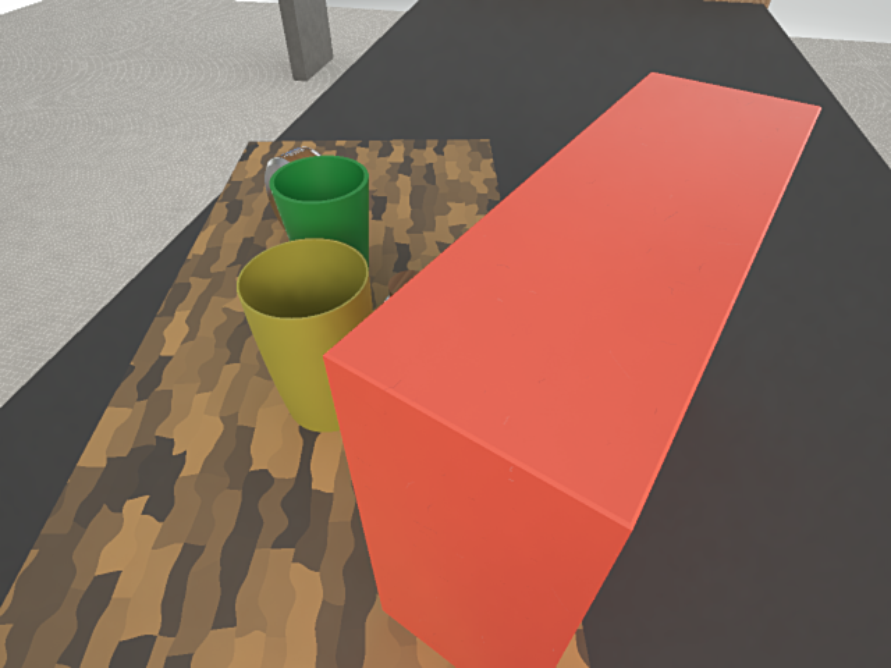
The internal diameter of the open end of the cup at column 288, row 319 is 2.7 in.
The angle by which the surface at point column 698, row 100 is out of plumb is 90°.
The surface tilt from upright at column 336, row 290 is 2°.
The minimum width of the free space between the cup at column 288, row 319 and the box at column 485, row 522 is 3.1 in.
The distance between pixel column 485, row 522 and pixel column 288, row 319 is 6.5 in.
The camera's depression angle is 45°.
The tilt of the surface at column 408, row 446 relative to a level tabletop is 90°.
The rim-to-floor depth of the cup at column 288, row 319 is 4.0 in.
